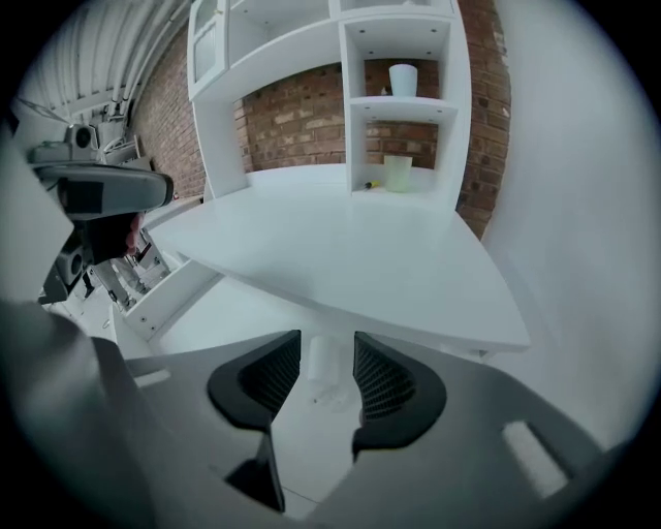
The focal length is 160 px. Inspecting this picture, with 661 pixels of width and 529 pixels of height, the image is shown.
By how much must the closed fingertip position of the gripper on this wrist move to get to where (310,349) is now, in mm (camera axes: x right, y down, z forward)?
(-24, 87, 116)

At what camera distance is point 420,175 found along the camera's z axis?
1.620 ft

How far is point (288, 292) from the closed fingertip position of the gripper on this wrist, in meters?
0.062

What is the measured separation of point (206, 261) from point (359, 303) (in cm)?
24.1

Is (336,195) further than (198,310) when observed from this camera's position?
Yes

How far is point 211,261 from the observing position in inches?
8.08

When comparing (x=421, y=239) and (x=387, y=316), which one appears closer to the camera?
(x=387, y=316)

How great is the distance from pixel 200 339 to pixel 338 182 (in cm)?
70.0

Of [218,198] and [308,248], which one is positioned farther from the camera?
[218,198]

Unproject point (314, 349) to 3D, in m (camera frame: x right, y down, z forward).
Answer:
(-0.024, 0.137, 0.218)

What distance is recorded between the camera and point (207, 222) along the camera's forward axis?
0.366 metres

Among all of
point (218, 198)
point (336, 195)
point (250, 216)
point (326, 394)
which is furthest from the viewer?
point (218, 198)

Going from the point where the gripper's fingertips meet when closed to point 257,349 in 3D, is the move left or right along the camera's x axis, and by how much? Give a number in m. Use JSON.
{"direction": "left", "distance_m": 0.030}

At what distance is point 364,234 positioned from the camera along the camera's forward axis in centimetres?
24.3

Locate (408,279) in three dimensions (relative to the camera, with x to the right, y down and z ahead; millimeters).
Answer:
(84, 21, 156)

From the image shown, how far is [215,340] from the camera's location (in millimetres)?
230

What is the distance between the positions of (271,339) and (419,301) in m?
0.129

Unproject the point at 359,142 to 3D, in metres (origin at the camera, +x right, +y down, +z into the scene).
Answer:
(0.090, -0.354, 0.400)

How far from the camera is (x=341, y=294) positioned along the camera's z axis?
0.146 meters

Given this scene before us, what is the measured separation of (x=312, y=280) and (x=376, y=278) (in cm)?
6.8

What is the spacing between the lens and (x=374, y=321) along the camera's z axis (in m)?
0.123

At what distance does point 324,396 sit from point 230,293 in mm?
289

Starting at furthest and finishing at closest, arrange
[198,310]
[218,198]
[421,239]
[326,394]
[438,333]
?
[218,198] > [198,310] > [421,239] > [326,394] > [438,333]

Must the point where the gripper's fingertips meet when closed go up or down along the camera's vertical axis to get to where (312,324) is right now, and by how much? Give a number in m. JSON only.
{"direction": "down", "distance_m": 0.060}

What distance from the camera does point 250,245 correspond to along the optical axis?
23.7 centimetres

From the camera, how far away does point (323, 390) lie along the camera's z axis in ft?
0.580

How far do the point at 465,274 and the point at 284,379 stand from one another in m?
0.213
